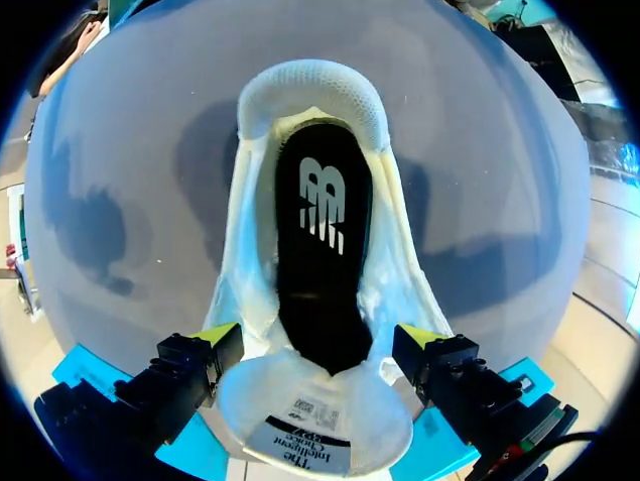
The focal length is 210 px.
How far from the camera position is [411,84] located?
0.487 feet

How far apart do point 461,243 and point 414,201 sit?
0.075 m

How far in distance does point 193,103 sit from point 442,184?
245 millimetres

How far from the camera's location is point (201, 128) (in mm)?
147

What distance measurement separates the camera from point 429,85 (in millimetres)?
148

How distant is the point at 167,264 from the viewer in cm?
17.2

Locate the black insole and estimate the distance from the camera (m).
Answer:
(323,231), 0.135 m

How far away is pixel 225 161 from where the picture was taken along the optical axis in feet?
0.513

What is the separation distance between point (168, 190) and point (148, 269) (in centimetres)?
9.0

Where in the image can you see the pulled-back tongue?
(315, 407)

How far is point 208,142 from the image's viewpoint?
151mm

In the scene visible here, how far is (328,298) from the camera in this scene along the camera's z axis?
0.143m

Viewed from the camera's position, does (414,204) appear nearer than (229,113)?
No

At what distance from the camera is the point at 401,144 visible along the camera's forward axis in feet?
0.534

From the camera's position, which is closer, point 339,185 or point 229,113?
point 339,185

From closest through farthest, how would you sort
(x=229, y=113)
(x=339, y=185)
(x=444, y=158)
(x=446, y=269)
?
(x=339, y=185)
(x=229, y=113)
(x=444, y=158)
(x=446, y=269)

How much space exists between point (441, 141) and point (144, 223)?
30.2cm

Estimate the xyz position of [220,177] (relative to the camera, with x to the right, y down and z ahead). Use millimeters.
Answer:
(-83, -53, 159)

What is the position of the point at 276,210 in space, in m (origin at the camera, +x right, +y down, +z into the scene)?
(-0.028, -0.020, 0.137)

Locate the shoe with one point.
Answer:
(310, 85)
